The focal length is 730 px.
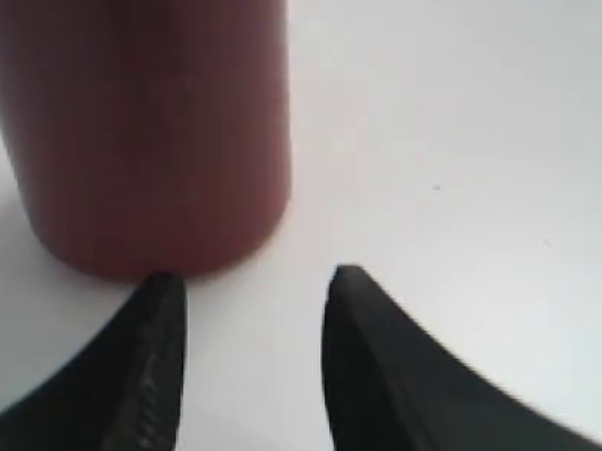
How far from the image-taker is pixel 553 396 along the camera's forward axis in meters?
0.153

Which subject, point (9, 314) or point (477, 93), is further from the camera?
point (477, 93)

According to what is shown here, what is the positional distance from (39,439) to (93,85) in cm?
7.7

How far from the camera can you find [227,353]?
160 millimetres

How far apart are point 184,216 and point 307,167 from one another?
0.054 metres

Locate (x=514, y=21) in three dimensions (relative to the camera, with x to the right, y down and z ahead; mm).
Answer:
(75, -72, 259)

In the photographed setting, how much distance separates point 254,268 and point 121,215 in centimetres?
3.6

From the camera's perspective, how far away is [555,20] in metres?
0.259

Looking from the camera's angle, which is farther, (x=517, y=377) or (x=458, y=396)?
(x=517, y=377)

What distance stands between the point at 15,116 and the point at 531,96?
15.2cm

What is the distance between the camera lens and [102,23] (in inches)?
4.86

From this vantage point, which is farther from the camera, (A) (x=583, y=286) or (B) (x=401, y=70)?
(B) (x=401, y=70)

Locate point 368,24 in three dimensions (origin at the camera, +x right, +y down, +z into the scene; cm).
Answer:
(2.5, -7.2, 26.1)

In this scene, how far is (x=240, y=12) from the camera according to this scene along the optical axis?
135 mm

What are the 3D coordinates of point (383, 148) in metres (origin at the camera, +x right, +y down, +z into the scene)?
(0.024, -0.022, 0.210)

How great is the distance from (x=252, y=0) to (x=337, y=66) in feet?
0.349

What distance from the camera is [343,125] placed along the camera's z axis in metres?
0.218

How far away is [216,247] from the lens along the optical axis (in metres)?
0.171

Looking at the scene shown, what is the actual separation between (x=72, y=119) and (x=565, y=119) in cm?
14.3

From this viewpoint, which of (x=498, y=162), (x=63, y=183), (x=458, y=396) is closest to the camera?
(x=458, y=396)

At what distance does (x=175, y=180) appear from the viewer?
15.2 cm

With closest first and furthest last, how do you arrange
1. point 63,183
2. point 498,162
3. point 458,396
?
1. point 458,396
2. point 63,183
3. point 498,162

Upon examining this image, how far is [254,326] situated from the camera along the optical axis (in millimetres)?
165
